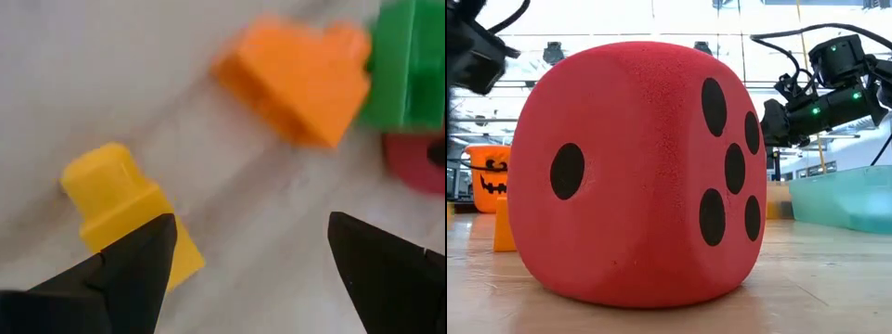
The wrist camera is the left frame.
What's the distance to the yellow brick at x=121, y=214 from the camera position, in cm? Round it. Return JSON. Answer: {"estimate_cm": 10}
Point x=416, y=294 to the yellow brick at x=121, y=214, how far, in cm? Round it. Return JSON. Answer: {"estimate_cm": 8}
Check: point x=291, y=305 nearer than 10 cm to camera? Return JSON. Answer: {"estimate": false}
